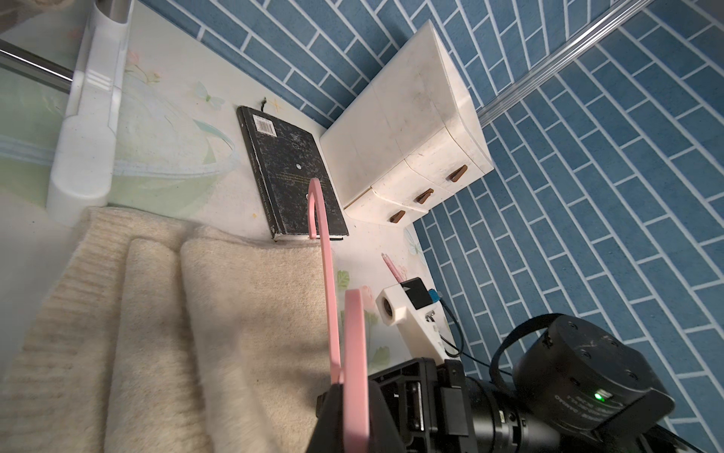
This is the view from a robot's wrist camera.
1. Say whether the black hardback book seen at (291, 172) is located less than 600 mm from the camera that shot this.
Yes
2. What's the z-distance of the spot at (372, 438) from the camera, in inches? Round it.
About 3 in
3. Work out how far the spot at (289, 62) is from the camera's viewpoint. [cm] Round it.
About 51 cm
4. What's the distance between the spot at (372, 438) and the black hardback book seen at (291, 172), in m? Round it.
About 0.39 m
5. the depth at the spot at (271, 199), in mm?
About 352 mm
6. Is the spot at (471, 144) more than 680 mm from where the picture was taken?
No
